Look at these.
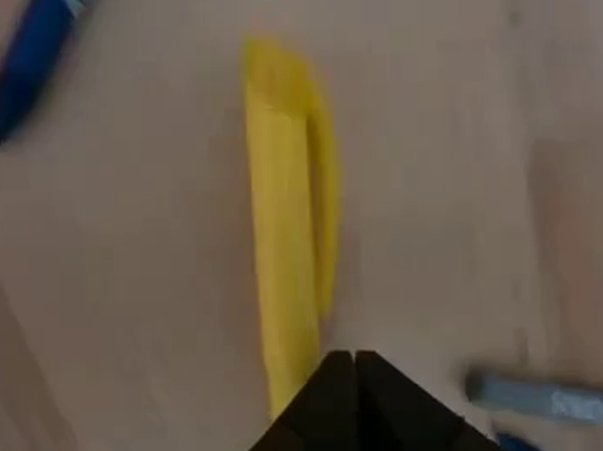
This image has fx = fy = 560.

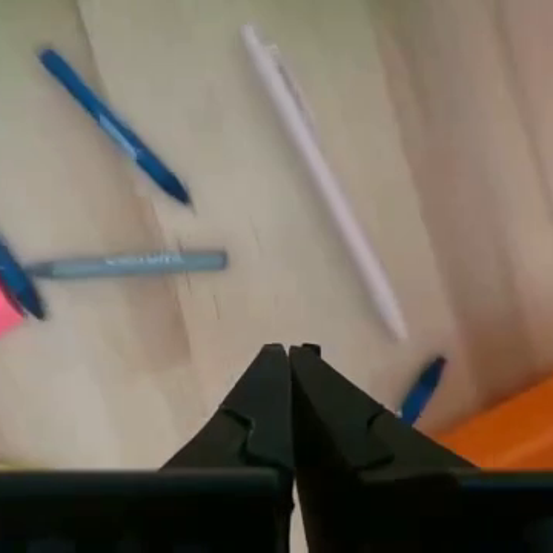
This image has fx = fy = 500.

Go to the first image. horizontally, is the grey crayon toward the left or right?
Right
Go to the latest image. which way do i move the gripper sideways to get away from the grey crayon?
Right
